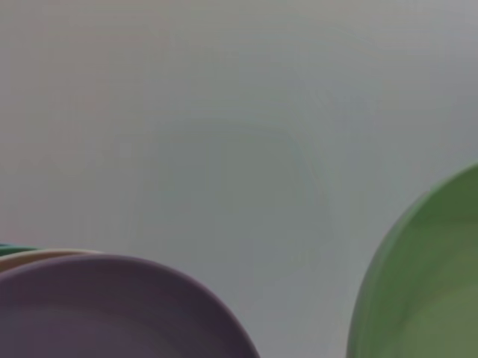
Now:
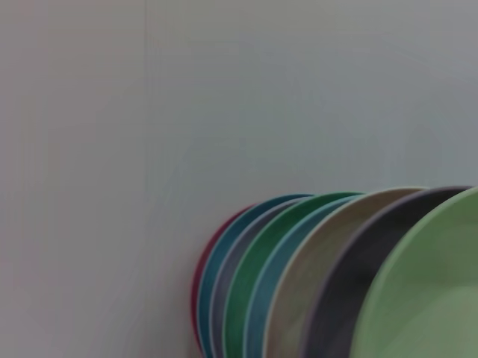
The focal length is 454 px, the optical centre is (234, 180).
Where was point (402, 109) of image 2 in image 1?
[133, 147]
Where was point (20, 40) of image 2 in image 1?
out of view
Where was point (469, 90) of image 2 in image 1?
[203, 134]
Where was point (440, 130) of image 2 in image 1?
[172, 174]
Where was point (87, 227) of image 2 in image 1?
out of view
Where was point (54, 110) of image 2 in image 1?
out of view
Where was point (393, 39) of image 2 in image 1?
[126, 69]
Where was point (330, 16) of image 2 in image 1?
[51, 31]
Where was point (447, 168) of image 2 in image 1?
[177, 214]
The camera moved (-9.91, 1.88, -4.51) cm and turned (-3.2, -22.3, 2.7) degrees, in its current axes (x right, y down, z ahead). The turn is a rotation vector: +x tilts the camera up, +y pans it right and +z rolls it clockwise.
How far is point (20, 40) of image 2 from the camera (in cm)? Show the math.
Match in image 1: out of view, so can't triangulate
Estimated depth ~ 42.9 cm
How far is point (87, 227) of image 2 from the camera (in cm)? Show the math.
Match in image 1: out of view, so can't triangulate
Estimated depth ~ 43.2 cm
